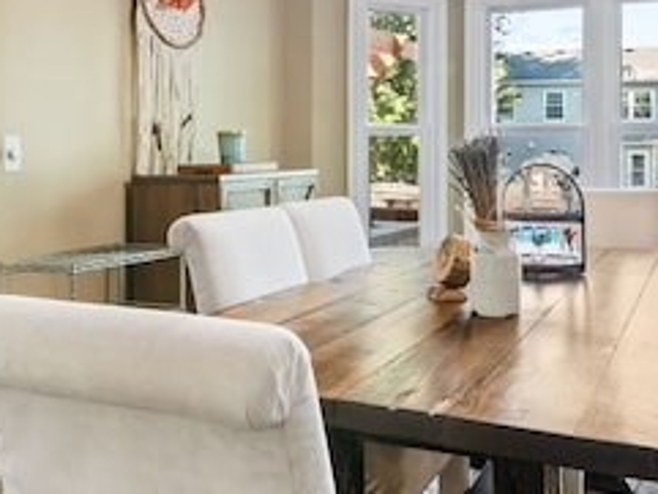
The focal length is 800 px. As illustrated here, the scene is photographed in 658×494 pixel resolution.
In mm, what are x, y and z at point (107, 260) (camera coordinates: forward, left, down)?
(2943, 781, 30)

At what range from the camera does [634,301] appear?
2.02 metres

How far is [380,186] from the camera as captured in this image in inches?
187

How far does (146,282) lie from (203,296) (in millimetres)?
1429

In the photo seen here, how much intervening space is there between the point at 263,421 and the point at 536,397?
59cm

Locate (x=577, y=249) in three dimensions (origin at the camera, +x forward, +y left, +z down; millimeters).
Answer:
(2326, -735, -1)

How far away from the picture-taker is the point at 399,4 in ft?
15.0

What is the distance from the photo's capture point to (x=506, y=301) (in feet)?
6.09

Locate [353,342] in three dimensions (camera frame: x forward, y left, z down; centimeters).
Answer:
(167, -6, 18)

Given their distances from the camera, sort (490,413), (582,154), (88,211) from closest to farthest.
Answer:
(490,413) → (88,211) → (582,154)

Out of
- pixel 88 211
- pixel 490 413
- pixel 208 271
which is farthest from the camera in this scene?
pixel 88 211

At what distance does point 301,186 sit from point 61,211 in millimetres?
1197

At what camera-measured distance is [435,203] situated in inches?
187

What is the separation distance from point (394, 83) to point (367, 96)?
19cm

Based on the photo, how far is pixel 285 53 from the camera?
451 centimetres

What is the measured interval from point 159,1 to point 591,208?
2097mm

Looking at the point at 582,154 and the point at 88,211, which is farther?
the point at 582,154

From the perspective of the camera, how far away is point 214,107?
3.95 metres

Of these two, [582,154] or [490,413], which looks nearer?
[490,413]

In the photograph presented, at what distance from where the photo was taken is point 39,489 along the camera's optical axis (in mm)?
1144

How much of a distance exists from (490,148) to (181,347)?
42.7 inches

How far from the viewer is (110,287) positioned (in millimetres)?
3356

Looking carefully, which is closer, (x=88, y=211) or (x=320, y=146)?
(x=88, y=211)
